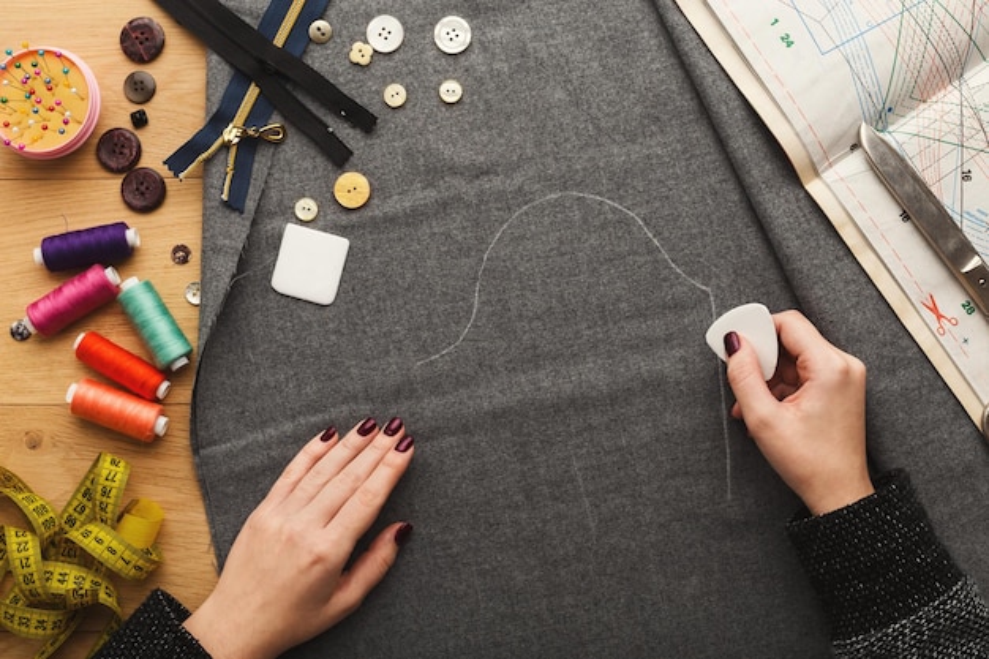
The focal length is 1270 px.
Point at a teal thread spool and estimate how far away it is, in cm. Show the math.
Location: (155, 324)
Edge pixels: (127, 280), (182, 365)
Size in the image = √((182 - 127)² + (365 - 280)²) = 101 px
Physical size ≈ 6.2 cm
Depth = focal length × physical size / size in the image = 1270 × 6.2 / 101 = 78.0 cm
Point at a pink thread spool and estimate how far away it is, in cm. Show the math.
Location: (68, 302)
Edge pixels: (13, 335), (117, 274)
Size in the image = √((117 - 13)² + (335 - 274)²) = 121 px
Physical size ≈ 7.4 cm
Depth = focal length × physical size / size in the image = 1270 × 7.4 / 121 = 77.7 cm
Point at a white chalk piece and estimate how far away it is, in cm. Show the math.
Location: (310, 264)
Edge pixels: (302, 299), (315, 229)
Size in the image = √((315 - 302)² + (299 - 229)²) = 71 px
Physical size ≈ 4.3 cm
Depth = focal length × physical size / size in the image = 1270 × 4.3 / 71 = 76.9 cm
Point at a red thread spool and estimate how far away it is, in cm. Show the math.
Location: (116, 410)
Edge pixels: (67, 392), (166, 429)
Size in the image = √((166 - 67)² + (429 - 392)²) = 106 px
Physical size ≈ 6.4 cm
Depth = focal length × physical size / size in the image = 1270 × 6.4 / 106 = 76.7 cm
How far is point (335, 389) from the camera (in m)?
0.778
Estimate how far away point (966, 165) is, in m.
0.758
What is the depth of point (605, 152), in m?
0.783
